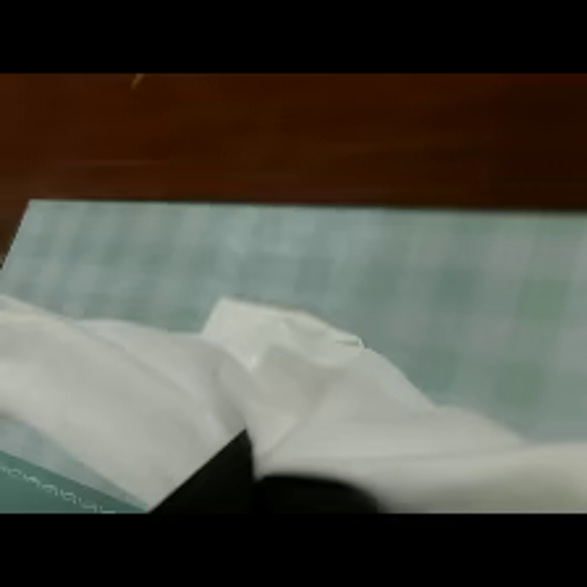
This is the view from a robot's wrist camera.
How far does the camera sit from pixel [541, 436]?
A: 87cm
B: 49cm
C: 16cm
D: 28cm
B
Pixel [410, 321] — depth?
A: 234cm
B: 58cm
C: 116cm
B
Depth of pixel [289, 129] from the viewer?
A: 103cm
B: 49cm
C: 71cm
C
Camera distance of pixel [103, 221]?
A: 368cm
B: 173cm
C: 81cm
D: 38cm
C
